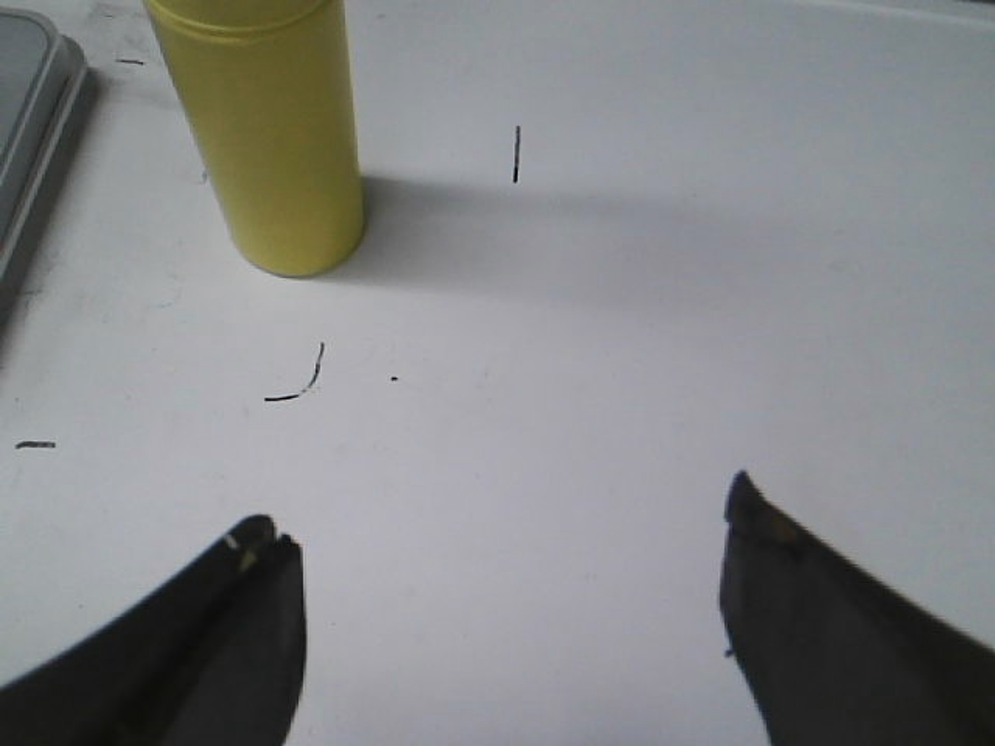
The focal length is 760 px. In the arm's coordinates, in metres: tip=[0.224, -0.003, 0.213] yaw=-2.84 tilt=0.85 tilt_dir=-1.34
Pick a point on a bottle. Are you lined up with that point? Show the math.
Bottle: at (277, 132)
Going straight down, the gripper lands at: (472, 683)
Gap right in the picture ≈ -0.074 m
Gap up in the picture ≈ 0.176 m
Picture right, in the arm's axes = (cos(yaw), sin(yaw)) = (cos(-2.84), sin(-2.84)) = (-0.955, -0.297)
Picture up, in the arm's axes = (-sin(yaw), cos(yaw)) = (0.297, -0.955)
Move = gap right × picture right + gap up × picture up = -0.074 × (-0.955, -0.297) + 0.176 × (0.297, -0.955) = (0.123, -0.146) m
New position = tip + move = (0.224, -0.003) + (0.123, -0.146) = (0.347, -0.149) m
Distance to move = √(0.123² + (-0.146)²) = 0.191 m
Lined up (within 0.02 m)? 0.191 ≥ 0.02, so no
